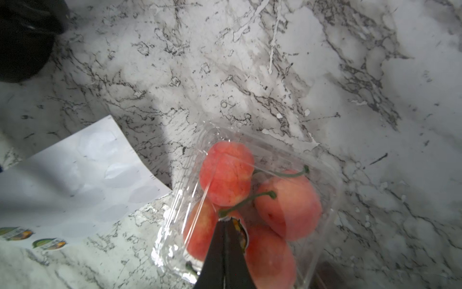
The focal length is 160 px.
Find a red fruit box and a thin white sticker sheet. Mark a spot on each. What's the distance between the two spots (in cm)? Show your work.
Red fruit box: pixel (244, 189), depth ≈ 10.2 cm
Thin white sticker sheet: pixel (87, 191), depth ≈ 13.9 cm
Gap in the image plane ≈ 13.1 cm
Depth gap = 13.9 − 10.2 = 3.7 cm
Straight-line distance = √(gap in the image plane² + depth gap²) = √(13.1² + 3.7²) = 13.6 cm
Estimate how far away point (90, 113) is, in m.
0.145
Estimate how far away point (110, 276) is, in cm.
14.4
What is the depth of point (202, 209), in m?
0.105
